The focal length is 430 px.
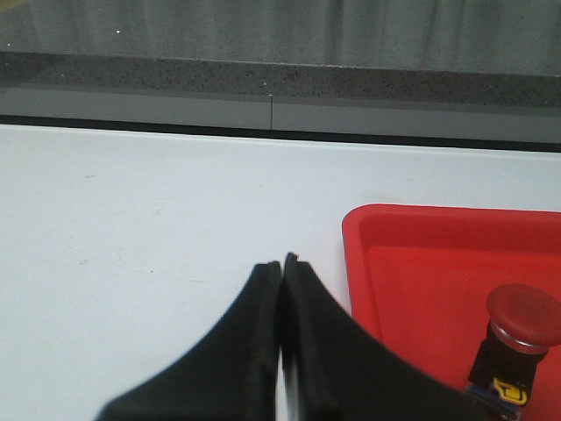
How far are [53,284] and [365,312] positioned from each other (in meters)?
0.234

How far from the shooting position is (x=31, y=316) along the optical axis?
0.305 meters

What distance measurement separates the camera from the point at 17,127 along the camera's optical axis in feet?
1.821

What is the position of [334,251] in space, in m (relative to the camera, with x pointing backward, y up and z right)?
(-0.370, -0.052, 0.046)

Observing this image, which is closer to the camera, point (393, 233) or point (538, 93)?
point (393, 233)

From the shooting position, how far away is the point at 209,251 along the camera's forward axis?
366mm

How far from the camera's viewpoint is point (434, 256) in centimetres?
36.5

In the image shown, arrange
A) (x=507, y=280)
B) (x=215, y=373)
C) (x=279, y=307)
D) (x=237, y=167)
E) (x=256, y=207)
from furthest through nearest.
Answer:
(x=237, y=167) > (x=256, y=207) > (x=507, y=280) > (x=279, y=307) > (x=215, y=373)

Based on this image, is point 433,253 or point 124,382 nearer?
point 124,382

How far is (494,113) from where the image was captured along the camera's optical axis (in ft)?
1.690

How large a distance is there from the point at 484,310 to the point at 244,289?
10.78 inches

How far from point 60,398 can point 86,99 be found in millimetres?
392

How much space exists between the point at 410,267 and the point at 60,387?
0.858 ft

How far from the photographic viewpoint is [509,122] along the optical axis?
52.5cm

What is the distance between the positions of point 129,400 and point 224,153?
0.464 meters

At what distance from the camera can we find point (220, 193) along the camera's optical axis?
1.447 feet

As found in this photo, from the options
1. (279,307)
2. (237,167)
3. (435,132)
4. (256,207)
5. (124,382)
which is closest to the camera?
(279,307)

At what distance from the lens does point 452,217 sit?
36.4cm

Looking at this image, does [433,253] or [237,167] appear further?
[237,167]

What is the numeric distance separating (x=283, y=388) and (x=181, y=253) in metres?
0.149

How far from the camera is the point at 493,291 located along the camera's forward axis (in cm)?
22.8

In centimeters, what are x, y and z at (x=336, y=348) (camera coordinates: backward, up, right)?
(-7.5, -2.7, 0.9)

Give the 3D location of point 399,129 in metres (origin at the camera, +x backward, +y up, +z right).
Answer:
(-0.544, 0.078, 0.149)
